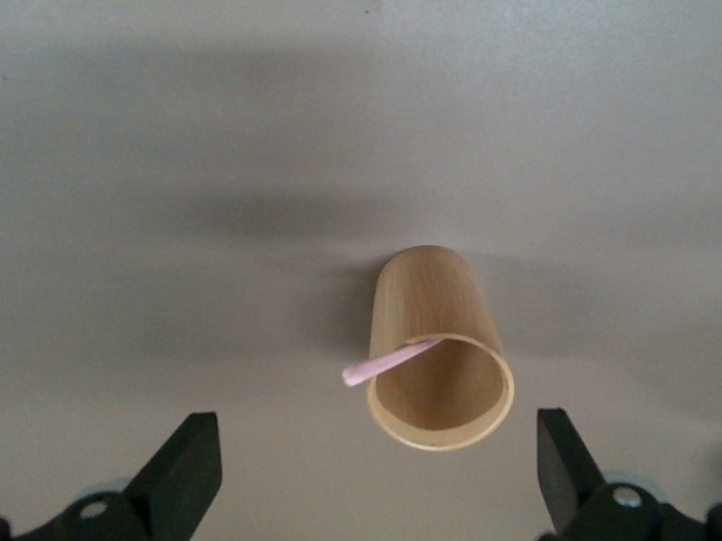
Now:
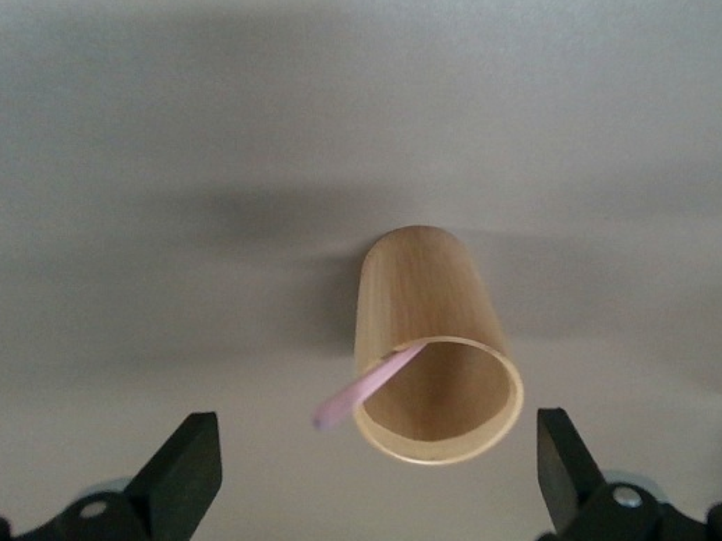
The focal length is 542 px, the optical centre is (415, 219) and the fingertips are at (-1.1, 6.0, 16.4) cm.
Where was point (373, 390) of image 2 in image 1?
[387, 369]
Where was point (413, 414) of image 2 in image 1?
[417, 406]
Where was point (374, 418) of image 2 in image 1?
[383, 405]
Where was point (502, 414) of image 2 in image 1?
[496, 408]
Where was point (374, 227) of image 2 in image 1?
[390, 245]
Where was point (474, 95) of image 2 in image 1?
[485, 134]
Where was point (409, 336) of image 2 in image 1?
[419, 332]
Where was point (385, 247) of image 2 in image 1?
[400, 261]
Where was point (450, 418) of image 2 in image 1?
[450, 411]
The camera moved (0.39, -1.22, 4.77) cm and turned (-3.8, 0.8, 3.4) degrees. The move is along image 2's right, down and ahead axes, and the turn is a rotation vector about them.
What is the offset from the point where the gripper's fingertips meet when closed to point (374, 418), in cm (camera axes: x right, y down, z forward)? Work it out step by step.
Match in image 1: (383, 405)
Lens distortion: small
With the camera's turn undone = (383, 405) rotated by (3.8, -0.8, -3.4) degrees = (386, 368)
Disparity in y = 368 - 418 = -50 px
Pixels from centre = 368 - 219 = 149 px
Depth = (focal length * move down - pixels from centre * move ahead) / disparity = (542 * (-1.22) - 149 * 4.77) / (-50) = (-661.24 - 710.73) / (-50) = -1371.97 / (-50) = 27.4 cm
Right of the camera = (x - centre x) * depth / focal length = (374 - 415) * 27.4 / 542 = -2.1 cm
Down from the camera = (y - centre y) * depth / focal length = (418 - 219) * 27.4 / 542 = 10.1 cm
From the fingertips = (right, down, depth) - fingertips = (-2.1, 10.1, 27.4) - (-1.1, 6.0, 16.4) = (-1.0, 4.1, 11.0) cm
Would closing now pinch that exact spot? no
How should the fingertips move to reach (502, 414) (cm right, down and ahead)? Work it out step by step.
Match in image 1: (496, 408)
Lens distortion: small
With the camera's turn undone = (496, 408) rotated by (3.8, -0.8, -3.4) degrees = (496, 363)
Disparity in y = 363 - 414 = -51 px
Pixels from centre = 363 - 219 = 144 px
Depth = (focal length * move down - pixels from centre * move ahead) / disparity = (542 * (-1.22) - 144 * 4.77) / (-51) = (-661.24 - 686.88) / (-51) = -1348.12 / (-51) = 26.4 cm
Right of the camera = (x - centre x) * depth / focal length = (502 - 415) * 26.4 / 542 = 4.2 cm
Down from the camera = (y - centre y) * depth / focal length = (414 - 219) * 26.4 / 542 = 9.5 cm
From the fingertips = (right, down, depth) - fingertips = (4.2, 9.5, 26.4) - (-1.1, 6.0, 16.4) = (5.3, 3.5, 10.0) cm
Would closing now pinch that exact spot? no
